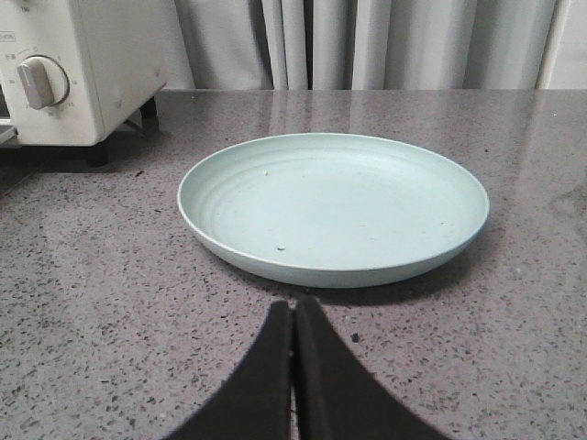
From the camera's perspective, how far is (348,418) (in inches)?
2.56

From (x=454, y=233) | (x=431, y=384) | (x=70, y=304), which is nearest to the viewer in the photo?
(x=431, y=384)

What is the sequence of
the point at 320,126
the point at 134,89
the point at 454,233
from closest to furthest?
the point at 454,233 → the point at 134,89 → the point at 320,126

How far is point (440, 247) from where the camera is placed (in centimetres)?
27.3

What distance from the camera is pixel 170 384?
0.191 meters

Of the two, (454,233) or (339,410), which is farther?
(454,233)

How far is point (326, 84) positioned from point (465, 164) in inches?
12.18

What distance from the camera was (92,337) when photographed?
215mm

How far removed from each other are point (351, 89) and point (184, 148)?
12.82 inches

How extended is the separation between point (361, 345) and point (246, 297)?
0.067 m

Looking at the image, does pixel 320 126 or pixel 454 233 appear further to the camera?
pixel 320 126

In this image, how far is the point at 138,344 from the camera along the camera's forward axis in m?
0.211

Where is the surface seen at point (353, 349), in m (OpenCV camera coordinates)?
(0.026, 0.064, 0.207)

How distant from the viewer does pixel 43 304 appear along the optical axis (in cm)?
23.5

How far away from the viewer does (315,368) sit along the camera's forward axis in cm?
8.0

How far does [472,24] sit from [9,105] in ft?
1.841

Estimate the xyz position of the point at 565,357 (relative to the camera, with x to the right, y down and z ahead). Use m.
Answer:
(0.121, 0.066, 0.204)

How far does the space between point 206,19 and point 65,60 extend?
34.7cm

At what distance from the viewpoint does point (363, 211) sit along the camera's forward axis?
315 millimetres

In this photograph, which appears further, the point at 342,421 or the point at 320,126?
the point at 320,126

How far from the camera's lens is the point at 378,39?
617 mm

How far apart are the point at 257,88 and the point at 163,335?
1.702ft

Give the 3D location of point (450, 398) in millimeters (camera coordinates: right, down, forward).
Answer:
(63, 77, 185)
